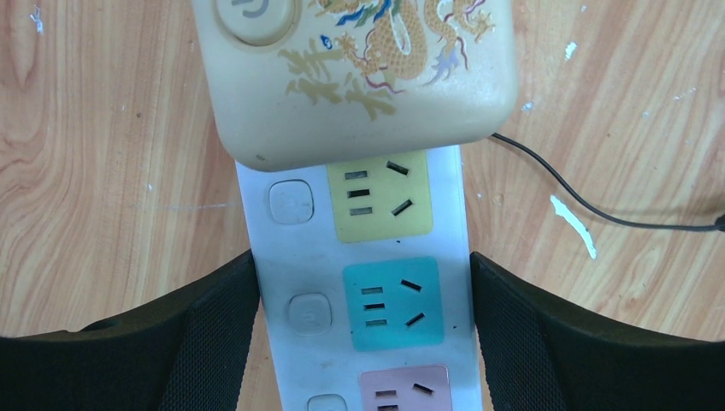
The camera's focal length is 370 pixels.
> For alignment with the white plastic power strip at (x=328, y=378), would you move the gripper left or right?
Horizontally, the white plastic power strip at (x=328, y=378) is offset from the gripper to the left.
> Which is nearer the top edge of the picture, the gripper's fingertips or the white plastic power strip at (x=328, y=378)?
The gripper's fingertips are nearer the top of the picture than the white plastic power strip at (x=328, y=378).
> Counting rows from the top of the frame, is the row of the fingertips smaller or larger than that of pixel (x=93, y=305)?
The row number is smaller for the fingertips.
